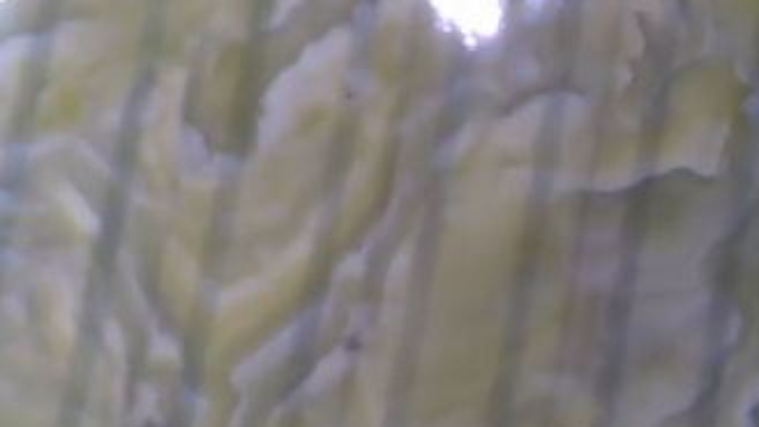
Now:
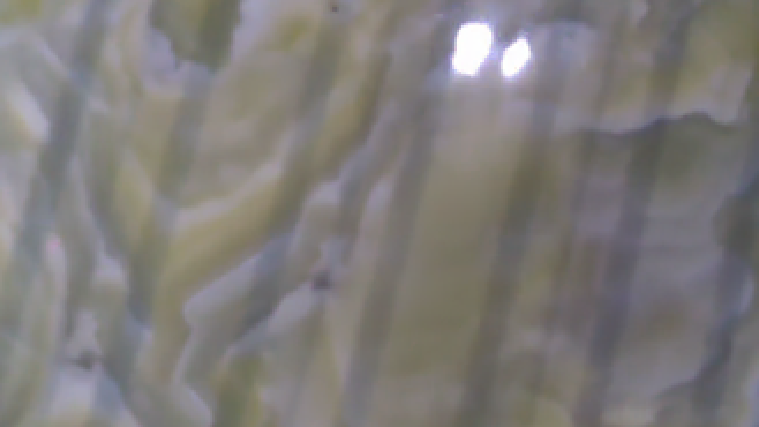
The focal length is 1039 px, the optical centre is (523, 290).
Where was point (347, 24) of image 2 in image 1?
[360, 109]
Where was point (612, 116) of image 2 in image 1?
[604, 176]
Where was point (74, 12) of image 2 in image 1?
[111, 113]
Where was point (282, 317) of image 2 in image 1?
[320, 378]
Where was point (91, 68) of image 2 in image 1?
[131, 165]
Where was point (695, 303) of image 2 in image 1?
[687, 341]
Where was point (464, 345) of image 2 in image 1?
[484, 392]
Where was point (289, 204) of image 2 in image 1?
[319, 276]
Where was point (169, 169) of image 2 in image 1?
[209, 252]
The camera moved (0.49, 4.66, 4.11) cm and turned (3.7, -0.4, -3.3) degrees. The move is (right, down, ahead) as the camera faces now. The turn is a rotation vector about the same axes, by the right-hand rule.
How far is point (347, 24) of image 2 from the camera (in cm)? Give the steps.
In image 1: (360, 109)
Lens distortion: small
Corrected for the turn = (360, 109) rotated by (-3.7, 0.4, 3.3) degrees = (378, 169)
Disparity in y = 169 - 24 = 145 px
Pixels from centre = 169 - 290 = -121 px
Depth = (focal length × move down - pixels from centre × move ahead) / disparity = (1039 × 4.66 - (-121) × 4.11) / 145 = (4841.74 - (-497.31)) / 145 = 5339.05 / 145 = 36.8 cm
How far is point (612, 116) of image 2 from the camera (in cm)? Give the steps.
In image 1: (604, 176)
Lens distortion: small
Corrected for the turn = (604, 176) rotated by (-3.7, 0.4, 3.3) degrees = (615, 248)
Disparity in y = 248 - 116 = 132 px
Pixels from centre = 248 - 290 = -42 px
Depth = (focal length × move down - pixels from centre × move ahead) / disparity = (1039 × 4.66 - (-42) × 4.11) / 132 = (4841.74 - (-172.62)) / 132 = 5014.36 / 132 = 38.0 cm
